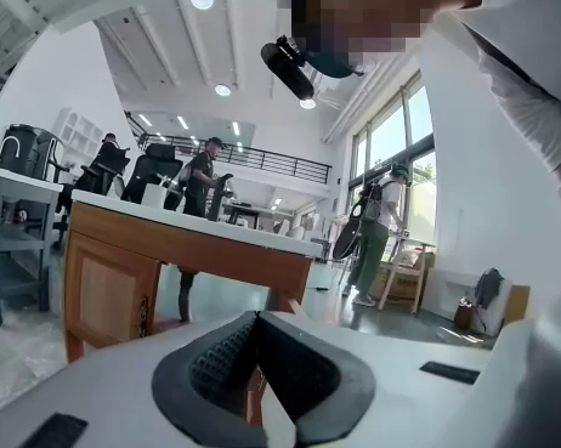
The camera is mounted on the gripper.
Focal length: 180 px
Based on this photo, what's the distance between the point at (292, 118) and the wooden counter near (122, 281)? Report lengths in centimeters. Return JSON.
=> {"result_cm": 782}
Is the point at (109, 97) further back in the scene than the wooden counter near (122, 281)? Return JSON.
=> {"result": true}
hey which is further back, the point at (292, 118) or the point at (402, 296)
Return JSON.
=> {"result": "point at (292, 118)"}
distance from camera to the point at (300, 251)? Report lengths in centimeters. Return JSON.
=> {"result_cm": 36}
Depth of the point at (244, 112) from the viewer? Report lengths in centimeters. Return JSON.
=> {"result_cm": 649}
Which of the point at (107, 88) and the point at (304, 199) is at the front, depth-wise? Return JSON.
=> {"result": "point at (107, 88)"}
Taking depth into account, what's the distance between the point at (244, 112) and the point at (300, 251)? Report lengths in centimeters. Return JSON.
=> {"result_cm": 775}
